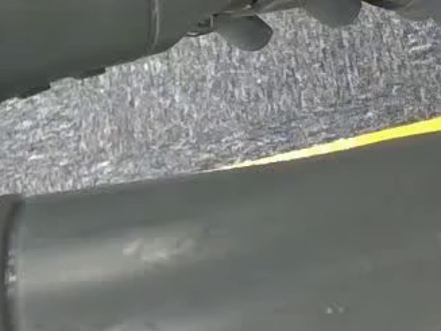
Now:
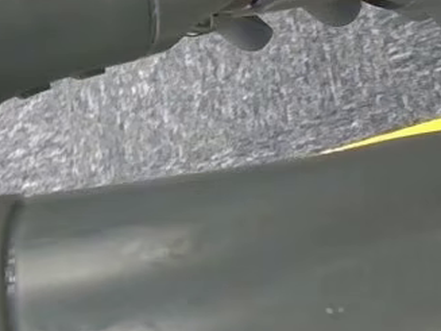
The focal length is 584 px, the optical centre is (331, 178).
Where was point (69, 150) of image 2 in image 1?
[77, 124]
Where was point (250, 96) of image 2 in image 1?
[264, 80]
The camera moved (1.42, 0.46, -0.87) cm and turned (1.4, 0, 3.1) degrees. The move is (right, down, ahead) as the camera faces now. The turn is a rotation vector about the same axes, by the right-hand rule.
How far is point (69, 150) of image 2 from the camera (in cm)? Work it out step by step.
Same point in image 1: (77, 124)
Lens distortion: small
Corrected for the turn = (77, 124) rotated by (-1.4, 0, -3.1) degrees = (75, 152)
Shift in x = 75 − 69 = 6 px, too small to triangulate
Depth by eye ≈ 89.5 cm
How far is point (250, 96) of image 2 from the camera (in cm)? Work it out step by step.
Same point in image 1: (264, 80)
Lens distortion: small
Corrected for the turn = (264, 80) rotated by (-1.4, 0, -3.1) degrees = (259, 98)
Shift in x = 259 − 250 = 9 px, too small to triangulate
Depth by eye ≈ 79.2 cm
